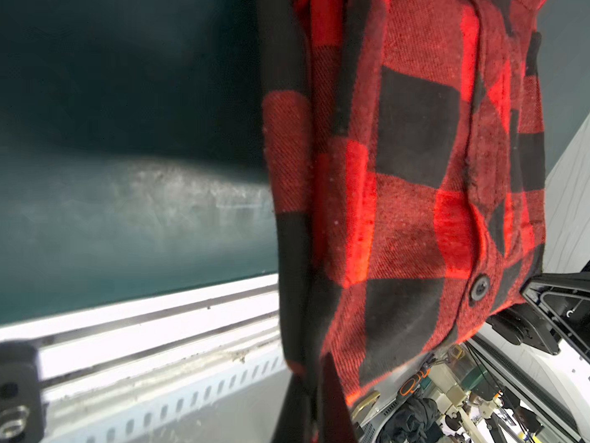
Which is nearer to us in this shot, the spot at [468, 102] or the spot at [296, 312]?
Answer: spot at [296, 312]
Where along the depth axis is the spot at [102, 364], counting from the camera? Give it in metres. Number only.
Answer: 0.161
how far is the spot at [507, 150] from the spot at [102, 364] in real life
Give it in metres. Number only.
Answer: 0.262
